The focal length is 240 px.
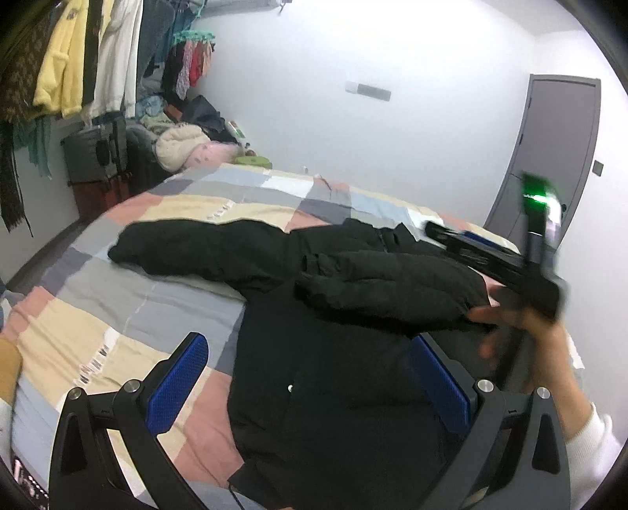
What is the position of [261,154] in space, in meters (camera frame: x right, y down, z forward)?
(-0.428, -0.969, 1.953)

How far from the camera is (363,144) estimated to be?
1791mm

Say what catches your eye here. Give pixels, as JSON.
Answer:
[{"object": "grey door", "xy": [556, 156]}]

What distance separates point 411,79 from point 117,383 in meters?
2.290

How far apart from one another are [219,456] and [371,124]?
2.095m

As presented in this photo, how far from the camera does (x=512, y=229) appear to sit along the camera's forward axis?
151.1 cm

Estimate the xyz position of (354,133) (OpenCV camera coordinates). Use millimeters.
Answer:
(359, -1065, 1747)

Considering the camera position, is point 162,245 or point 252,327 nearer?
point 252,327

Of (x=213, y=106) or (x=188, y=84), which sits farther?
(x=213, y=106)

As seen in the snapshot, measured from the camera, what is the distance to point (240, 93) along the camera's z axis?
1624mm

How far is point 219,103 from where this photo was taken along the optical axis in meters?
1.679

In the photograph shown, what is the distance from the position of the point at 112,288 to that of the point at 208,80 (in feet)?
6.864

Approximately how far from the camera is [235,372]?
31.3 centimetres

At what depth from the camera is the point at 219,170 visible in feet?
3.322

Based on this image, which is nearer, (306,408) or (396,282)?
(306,408)

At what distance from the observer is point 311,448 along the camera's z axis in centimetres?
23.3

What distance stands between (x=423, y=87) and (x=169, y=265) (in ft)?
6.849

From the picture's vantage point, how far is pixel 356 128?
1720 mm
